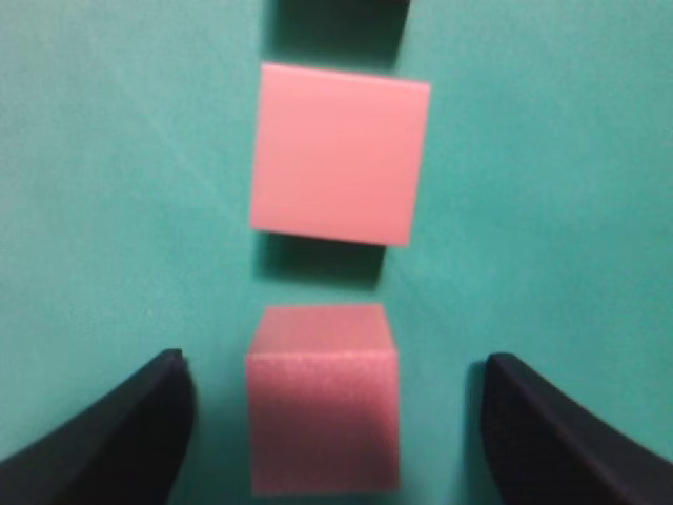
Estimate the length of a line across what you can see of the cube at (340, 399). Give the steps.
Actual size ≈ 2.9 cm
Opposite edges: (249, 401), (397, 398)
Size in pixels = √((397 - 249)² + (401 - 398)²) = 148 px
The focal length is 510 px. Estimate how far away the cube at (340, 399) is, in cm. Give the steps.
Depth = focal length · actual size / size in pixels = 510 · 2.9 / 148 = 10.0 cm
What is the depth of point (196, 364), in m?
0.13
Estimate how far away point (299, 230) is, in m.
0.10
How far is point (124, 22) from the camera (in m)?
0.12
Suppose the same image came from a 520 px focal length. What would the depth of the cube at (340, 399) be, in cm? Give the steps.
Depth = focal length · actual size / size in pixels = 520 · 2.9 / 148 = 10.2 cm
